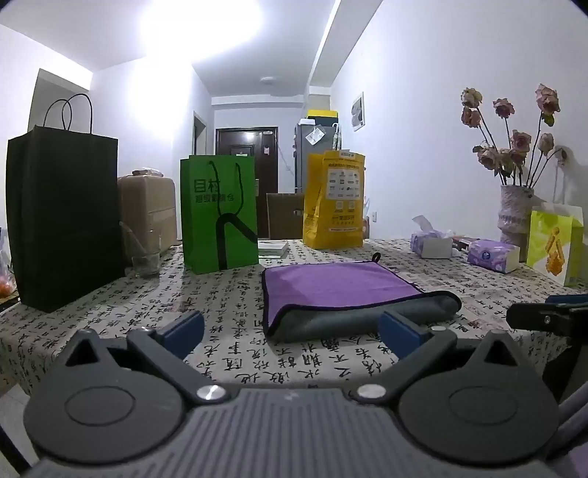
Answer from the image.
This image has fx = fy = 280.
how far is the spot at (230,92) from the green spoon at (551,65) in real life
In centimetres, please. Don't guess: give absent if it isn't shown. absent
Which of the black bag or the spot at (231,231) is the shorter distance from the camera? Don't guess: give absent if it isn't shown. The black bag.
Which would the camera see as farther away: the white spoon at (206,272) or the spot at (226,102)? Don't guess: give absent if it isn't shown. absent
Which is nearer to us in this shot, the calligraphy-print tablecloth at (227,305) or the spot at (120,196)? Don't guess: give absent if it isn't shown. The calligraphy-print tablecloth at (227,305).
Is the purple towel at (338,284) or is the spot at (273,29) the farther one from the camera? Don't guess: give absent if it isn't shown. The spot at (273,29).
